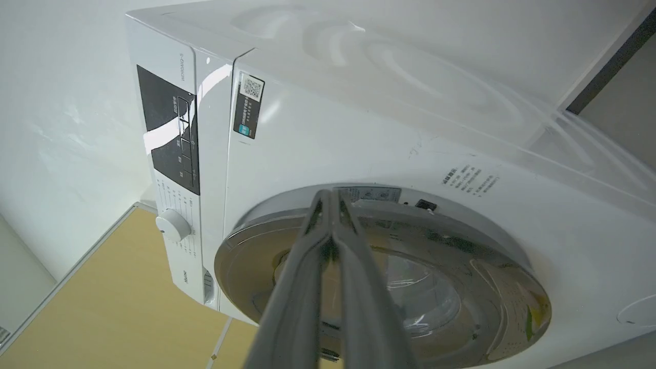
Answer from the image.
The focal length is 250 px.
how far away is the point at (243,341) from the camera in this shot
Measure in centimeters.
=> Its depth is about 103.6 cm.
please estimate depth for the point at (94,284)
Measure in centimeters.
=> The point at (94,284) sits about 103.8 cm away.
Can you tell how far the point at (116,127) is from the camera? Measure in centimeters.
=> Maybe 106.0 cm.
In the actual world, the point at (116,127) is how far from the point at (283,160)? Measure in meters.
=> Just about 1.178 m.
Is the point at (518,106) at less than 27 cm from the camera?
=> no
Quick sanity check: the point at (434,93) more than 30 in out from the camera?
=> no
